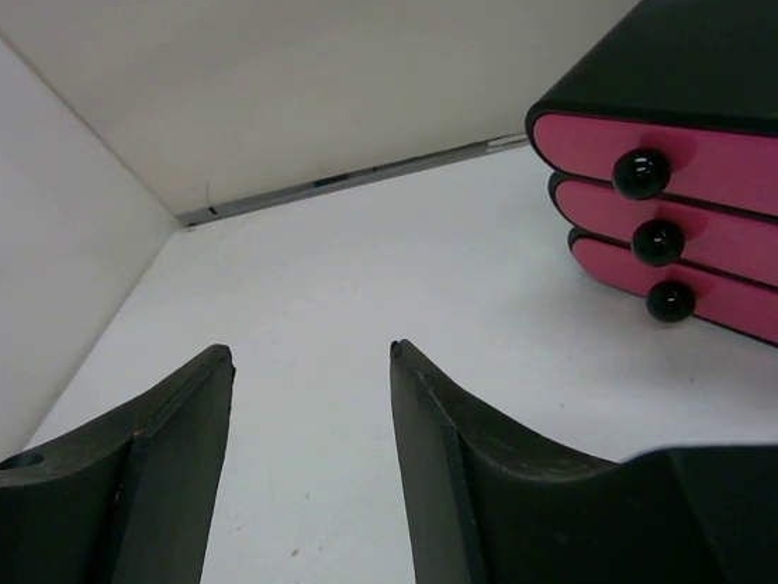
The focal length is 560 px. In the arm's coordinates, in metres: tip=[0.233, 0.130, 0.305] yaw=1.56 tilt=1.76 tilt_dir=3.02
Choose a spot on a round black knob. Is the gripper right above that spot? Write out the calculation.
Round black knob: at (642, 172)
Going straight down, the gripper lands: below the picture
Error right in the picture: about 0.137 m
Error up in the picture: about 0.177 m
Picture right, in the arm's axes = (cos(yaw), sin(yaw)) = (cos(1.56), sin(1.56)) = (0.011, 1.000)
Picture up, in the arm's axes = (-sin(yaw), cos(yaw)) = (-1.000, 0.011)
Move = error right * picture right + error up * picture up = 0.137 * (0.011, 1.000) + 0.177 * (-1.000, 0.011) = (-0.175, 0.139) m
New position = tip + move = (0.233, 0.130) + (-0.175, 0.139) = (0.058, 0.269) m
Length of the move = sqrt((-0.175)^2 + 0.139^2) = 0.223 m
Lined up (within 0.02 m)? 0.223 >= 0.02, so no
